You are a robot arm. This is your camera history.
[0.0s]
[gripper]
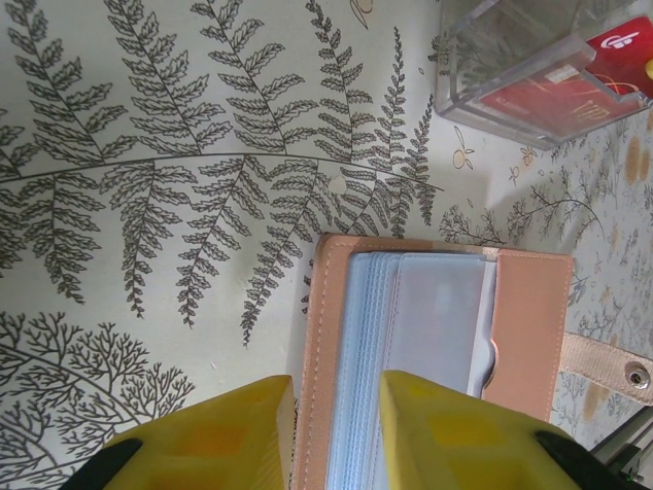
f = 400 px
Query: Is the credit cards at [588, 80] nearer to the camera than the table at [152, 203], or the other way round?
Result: table
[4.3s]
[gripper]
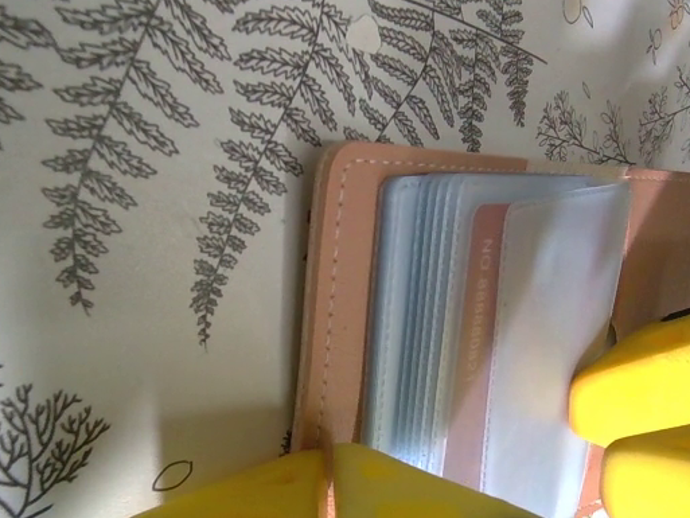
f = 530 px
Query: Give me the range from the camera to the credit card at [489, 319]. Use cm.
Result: 10.4
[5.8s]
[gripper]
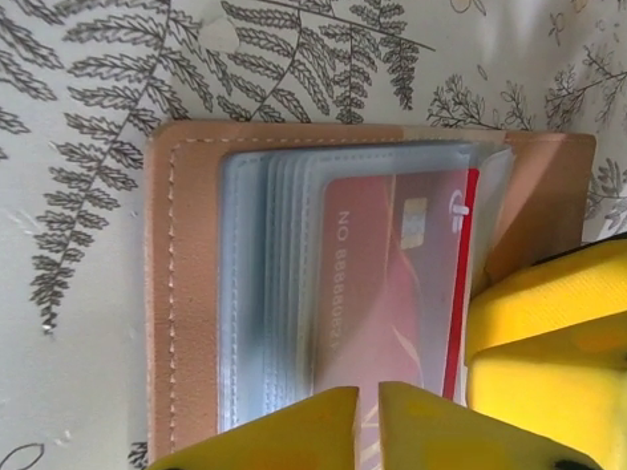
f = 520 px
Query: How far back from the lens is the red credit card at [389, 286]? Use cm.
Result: 11.4
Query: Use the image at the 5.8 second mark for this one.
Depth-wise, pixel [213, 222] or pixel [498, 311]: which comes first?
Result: pixel [213, 222]
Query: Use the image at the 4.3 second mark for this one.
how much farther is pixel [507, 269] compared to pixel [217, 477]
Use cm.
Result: 2.3
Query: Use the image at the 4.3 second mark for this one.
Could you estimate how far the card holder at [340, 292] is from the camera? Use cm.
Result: 8.7
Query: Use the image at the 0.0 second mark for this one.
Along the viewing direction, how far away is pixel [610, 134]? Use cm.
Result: 28.5
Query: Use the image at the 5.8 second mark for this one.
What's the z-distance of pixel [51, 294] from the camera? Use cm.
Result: 8.3
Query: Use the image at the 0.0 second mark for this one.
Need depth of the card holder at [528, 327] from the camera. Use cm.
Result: 19.2
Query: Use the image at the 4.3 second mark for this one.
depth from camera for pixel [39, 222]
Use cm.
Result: 5.9
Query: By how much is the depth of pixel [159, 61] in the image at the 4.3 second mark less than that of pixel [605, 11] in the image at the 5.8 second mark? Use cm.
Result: 10.7
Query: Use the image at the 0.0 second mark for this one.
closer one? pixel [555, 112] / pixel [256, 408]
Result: pixel [256, 408]
